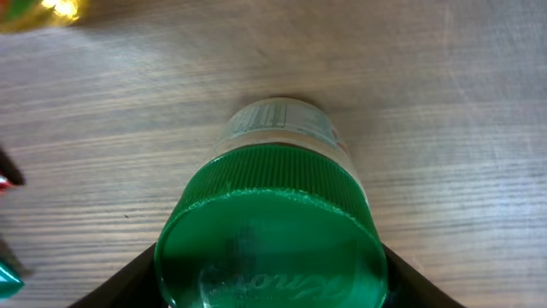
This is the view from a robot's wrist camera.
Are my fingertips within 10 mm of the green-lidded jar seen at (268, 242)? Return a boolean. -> false
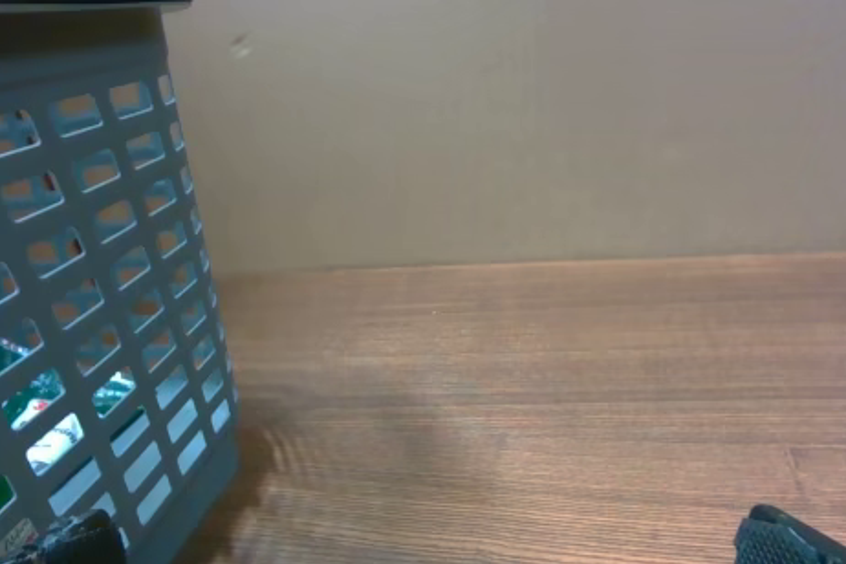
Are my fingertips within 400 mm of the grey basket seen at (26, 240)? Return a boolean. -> true
